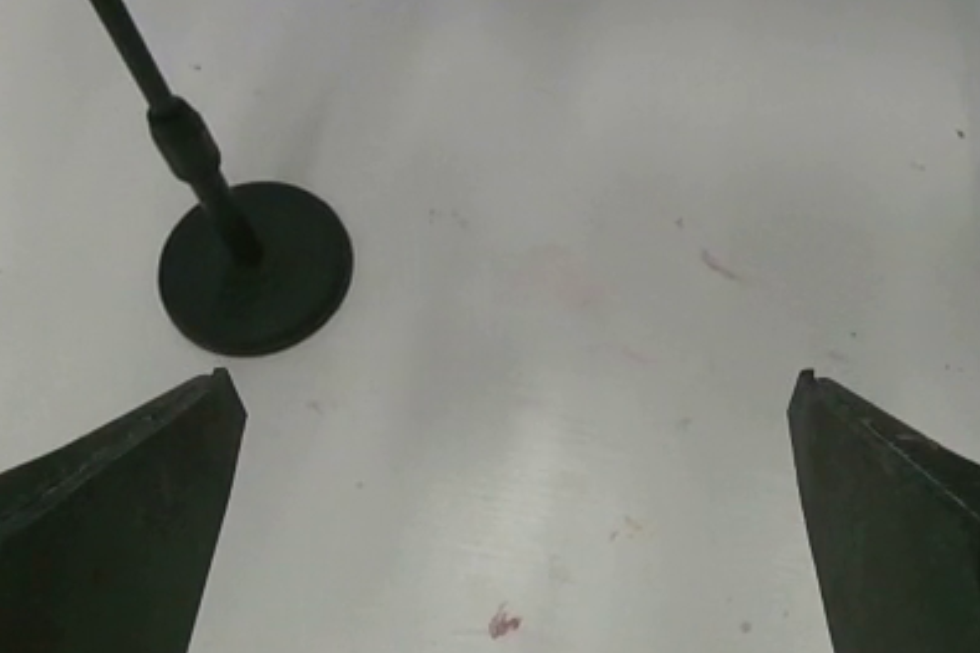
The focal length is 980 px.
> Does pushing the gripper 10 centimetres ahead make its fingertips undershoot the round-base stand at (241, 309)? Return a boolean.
true
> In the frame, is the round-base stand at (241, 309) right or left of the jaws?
left
